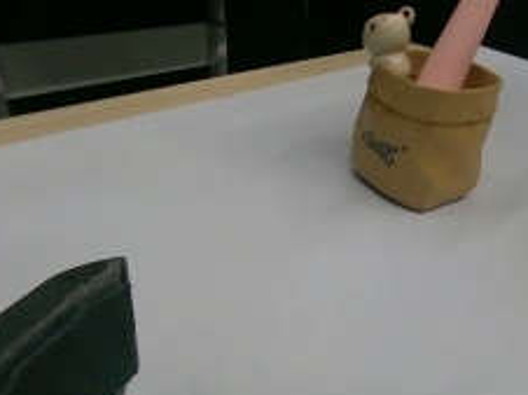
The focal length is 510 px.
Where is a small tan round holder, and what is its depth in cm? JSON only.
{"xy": [421, 129], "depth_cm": 28.4}
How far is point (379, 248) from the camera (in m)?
0.280
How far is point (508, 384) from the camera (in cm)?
21.2
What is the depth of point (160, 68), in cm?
178.2
